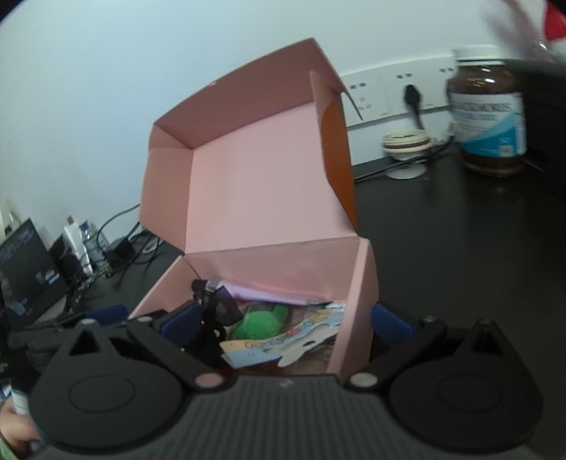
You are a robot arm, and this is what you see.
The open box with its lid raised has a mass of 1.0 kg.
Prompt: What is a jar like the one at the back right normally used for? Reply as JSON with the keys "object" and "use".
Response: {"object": "jar", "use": "storing food or other small contents"}

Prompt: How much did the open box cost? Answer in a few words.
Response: Can't tell from the photo.

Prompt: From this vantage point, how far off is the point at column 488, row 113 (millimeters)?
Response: 198 millimetres

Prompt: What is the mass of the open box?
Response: The open box has a mass of 1.0 kg.

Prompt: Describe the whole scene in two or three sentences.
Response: An open box with its lid raised sits on a dark tabletop, with several items inside it, including something green. Black gripper parts are visible along the bottom of the view. Behind the box are a pale wall with sockets, some cables and a jar with a pale lid.

